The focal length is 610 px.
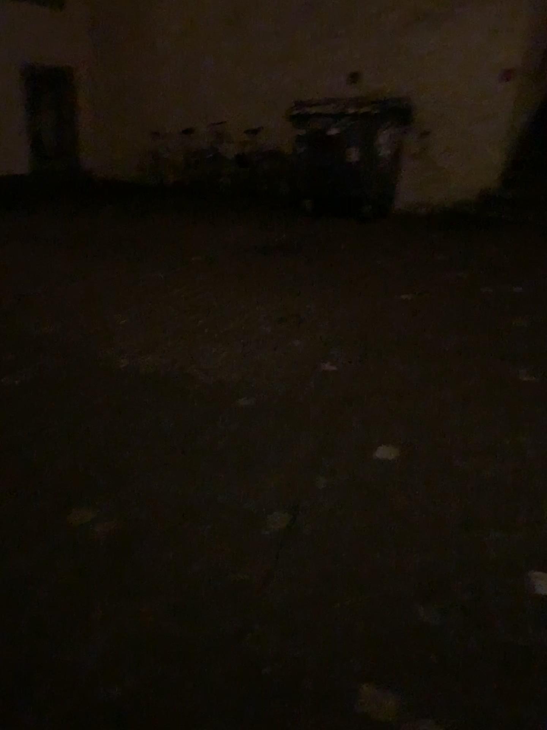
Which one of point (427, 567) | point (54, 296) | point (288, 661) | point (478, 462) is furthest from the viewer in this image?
point (54, 296)

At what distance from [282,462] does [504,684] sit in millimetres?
1160

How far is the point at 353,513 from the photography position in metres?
2.15

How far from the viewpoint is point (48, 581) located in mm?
1805

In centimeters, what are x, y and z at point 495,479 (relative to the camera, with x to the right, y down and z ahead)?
(89, 48, 240)

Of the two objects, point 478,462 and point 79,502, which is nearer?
point 79,502

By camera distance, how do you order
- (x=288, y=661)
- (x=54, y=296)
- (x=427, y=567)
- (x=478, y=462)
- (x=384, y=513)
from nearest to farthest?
(x=288, y=661) < (x=427, y=567) < (x=384, y=513) < (x=478, y=462) < (x=54, y=296)

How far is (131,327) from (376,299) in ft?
6.24

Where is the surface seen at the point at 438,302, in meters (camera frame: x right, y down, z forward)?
(1.28, -0.42, 4.66)

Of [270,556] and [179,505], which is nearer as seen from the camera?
[270,556]

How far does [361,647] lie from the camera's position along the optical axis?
162cm

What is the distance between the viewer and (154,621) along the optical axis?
5.51 ft

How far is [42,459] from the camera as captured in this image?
2434 mm

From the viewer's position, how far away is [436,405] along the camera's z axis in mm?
3078

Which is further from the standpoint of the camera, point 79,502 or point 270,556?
point 79,502

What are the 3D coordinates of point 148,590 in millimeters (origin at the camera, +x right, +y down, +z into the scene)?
(-366, 687, 1784)

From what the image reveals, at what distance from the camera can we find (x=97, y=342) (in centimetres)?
372

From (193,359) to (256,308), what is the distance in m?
1.09

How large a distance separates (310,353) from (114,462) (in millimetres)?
1590

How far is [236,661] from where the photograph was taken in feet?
5.15

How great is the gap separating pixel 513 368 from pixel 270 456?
1.82 metres

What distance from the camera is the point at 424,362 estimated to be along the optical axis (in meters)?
3.63

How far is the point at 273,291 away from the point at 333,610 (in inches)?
135
